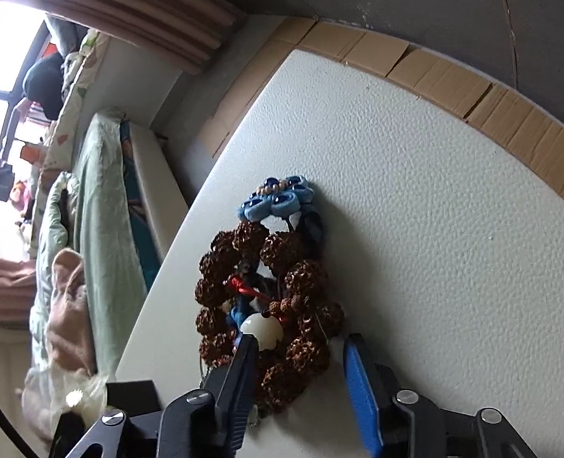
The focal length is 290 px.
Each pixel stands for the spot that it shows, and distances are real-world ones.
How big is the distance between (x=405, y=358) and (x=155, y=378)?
0.244 m

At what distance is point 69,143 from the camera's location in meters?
1.246

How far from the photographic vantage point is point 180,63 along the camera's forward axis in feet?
3.981

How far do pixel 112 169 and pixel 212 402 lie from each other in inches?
37.38

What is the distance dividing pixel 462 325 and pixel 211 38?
61.26 inches

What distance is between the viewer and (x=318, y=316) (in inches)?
4.42

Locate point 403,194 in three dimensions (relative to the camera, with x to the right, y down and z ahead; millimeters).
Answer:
(51, -16, 114)

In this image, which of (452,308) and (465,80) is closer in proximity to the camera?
(452,308)

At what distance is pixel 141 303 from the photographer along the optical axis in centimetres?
47.9

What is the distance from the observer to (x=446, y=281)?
0.095 meters

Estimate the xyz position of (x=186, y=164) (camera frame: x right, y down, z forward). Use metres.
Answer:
(-0.431, -0.298, 1.243)

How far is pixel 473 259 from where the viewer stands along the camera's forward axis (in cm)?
9.0

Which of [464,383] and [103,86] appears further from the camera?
[103,86]

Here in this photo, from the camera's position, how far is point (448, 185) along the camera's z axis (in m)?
0.101

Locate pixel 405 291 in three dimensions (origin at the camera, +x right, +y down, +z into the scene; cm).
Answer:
(4.9, 2.4, 10.6)

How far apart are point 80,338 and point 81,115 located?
133.8 centimetres

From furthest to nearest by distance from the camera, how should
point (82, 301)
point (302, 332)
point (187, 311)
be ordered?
point (82, 301)
point (187, 311)
point (302, 332)

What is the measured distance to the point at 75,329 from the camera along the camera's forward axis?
428 millimetres

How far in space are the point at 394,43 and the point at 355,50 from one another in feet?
0.412

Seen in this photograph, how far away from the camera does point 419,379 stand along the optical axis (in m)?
0.093

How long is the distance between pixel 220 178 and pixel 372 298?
0.470 feet

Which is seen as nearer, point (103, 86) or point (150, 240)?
point (150, 240)

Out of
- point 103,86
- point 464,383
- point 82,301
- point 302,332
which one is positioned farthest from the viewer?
point 103,86
